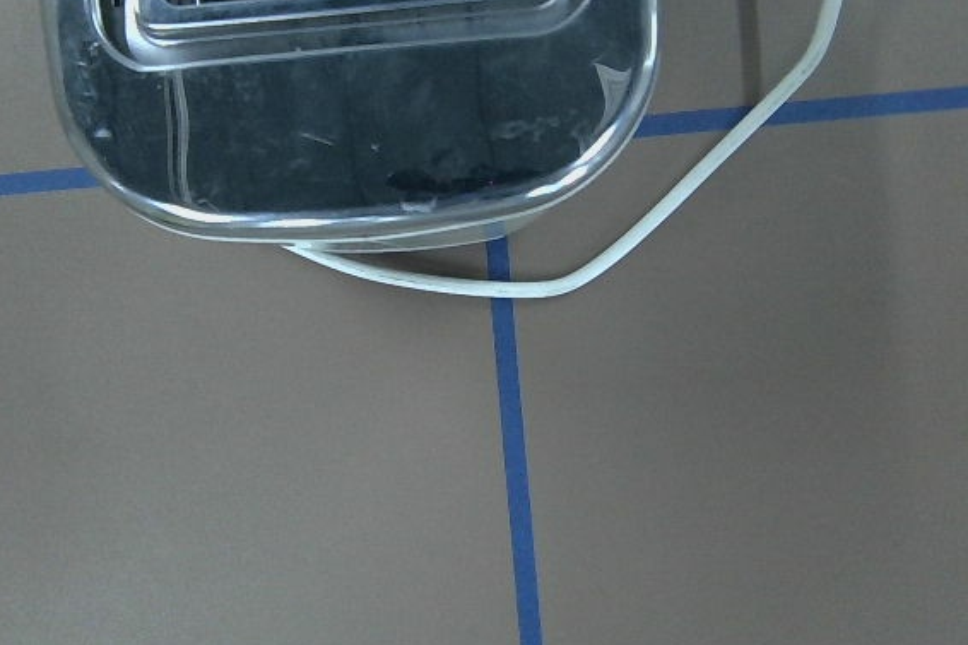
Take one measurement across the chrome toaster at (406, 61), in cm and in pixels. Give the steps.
True size ≈ 15.0 cm
Edges: (50, 61), (657, 61)
Size in pixels = 657 - 50 = 607 px
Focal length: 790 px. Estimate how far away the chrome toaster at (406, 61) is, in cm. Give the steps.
Depth = focal length · true size / size in pixels = 790 · 15.0 / 607 = 19.5 cm
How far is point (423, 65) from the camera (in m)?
0.190
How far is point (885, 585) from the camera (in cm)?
35.7
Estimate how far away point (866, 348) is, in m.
0.361
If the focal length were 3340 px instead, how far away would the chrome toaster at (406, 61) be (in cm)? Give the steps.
Depth = focal length · true size / size in pixels = 3340 · 15.0 / 607 = 82.5 cm
